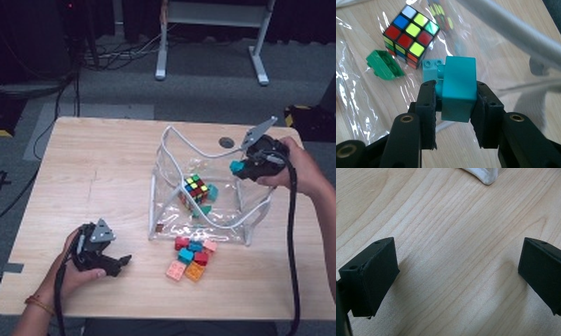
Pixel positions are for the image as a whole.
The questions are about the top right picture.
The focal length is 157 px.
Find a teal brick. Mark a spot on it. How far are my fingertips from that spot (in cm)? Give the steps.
Where the fingertips would meet: at (451, 91), depth ≈ 11.2 cm
Teal brick: at (459, 90), depth ≈ 9.2 cm
Forward = object depth − fingertip depth = 9.2 − 11.2 = -2.0 cm
Right of the fingertips ≈ 0.3 cm
Down from the fingertips ≈ -0.2 cm
Distance = √(forward² + right² + down²) = √((-2.0)² + 0.3² + (-0.2)²) = 2.0 cm
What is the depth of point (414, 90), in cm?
24.6
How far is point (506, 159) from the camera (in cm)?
6.7
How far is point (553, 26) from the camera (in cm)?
32.6
